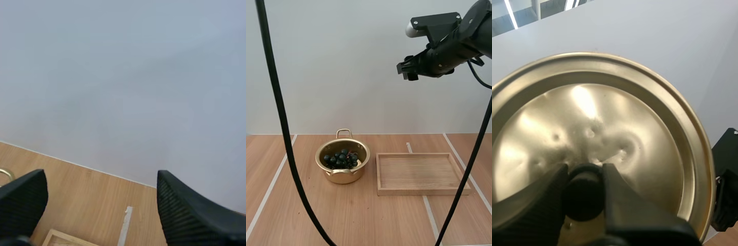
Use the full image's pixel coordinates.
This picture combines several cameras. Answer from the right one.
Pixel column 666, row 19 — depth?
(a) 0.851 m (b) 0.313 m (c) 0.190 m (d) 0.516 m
d
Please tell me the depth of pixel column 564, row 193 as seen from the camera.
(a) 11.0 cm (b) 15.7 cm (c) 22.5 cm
a
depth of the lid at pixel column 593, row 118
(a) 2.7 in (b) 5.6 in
b
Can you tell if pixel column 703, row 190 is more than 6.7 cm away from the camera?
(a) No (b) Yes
b
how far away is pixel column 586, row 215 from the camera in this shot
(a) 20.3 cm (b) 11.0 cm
b
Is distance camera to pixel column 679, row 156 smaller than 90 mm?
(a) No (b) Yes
a
